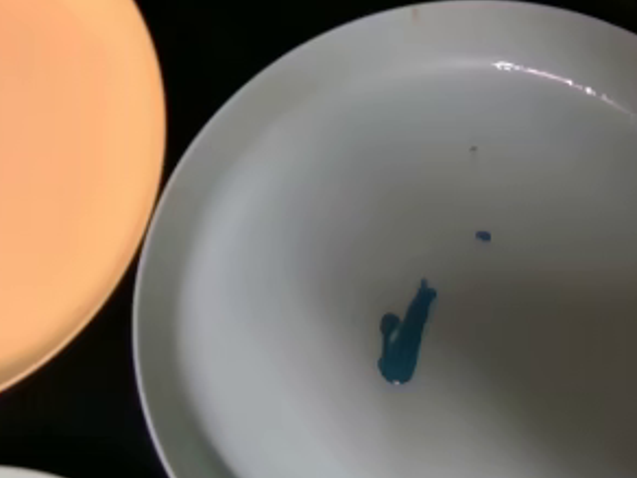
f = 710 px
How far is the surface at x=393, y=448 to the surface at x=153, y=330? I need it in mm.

I'd say 78 mm.

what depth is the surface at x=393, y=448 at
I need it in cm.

The camera is 20.0 cm from the surface at x=393, y=448.

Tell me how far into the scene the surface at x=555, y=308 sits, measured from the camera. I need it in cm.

20.6 cm, roughly.

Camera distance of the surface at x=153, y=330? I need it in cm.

20.8 cm from the camera.

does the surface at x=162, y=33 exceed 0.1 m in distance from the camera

Yep

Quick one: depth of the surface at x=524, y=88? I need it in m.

About 0.223 m.

